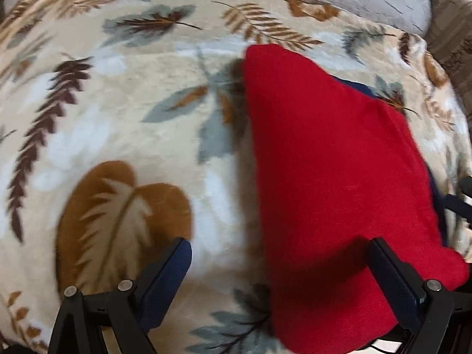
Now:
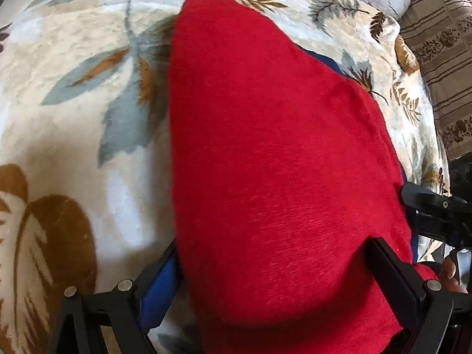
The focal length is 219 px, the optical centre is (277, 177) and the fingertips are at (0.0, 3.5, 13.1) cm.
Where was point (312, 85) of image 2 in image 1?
[350, 108]
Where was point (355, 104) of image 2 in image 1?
[384, 122]
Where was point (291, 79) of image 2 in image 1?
[333, 104]
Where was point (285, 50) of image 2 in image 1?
[327, 83]
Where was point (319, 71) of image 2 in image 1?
[353, 97]
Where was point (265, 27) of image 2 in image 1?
[309, 67]
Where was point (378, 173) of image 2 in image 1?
[412, 179]
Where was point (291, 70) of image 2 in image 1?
[333, 98]
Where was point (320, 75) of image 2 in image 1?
[354, 100]
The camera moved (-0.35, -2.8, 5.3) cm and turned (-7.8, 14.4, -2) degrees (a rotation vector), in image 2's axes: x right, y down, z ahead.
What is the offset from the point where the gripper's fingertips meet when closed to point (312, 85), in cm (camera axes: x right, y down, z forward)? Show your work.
Match in image 1: (350, 108)
Lens distortion: too large to triangulate
Depth: about 13.8 cm
Right of the camera: about 2.4 cm
Down from the camera: about -6.2 cm
Offset = (right, down, depth) - fingertips = (2.4, -6.2, 13.8) - (0.0, 3.5, 13.1) = (2.4, -9.7, 0.7) cm
If I closed now, would that point be between the fingertips? no
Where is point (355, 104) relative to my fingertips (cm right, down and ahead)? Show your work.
Match in image 1: (384, 122)
Lens distortion: too large to triangulate
Depth: about 15.9 cm
Right of the camera: about 6.2 cm
Down from the camera: about -5.8 cm
Offset = (right, down, depth) - fingertips = (6.2, -5.8, 15.9) - (0.0, 3.5, 13.1) = (6.2, -9.3, 2.8) cm
If I closed now, would that point be between the fingertips? no
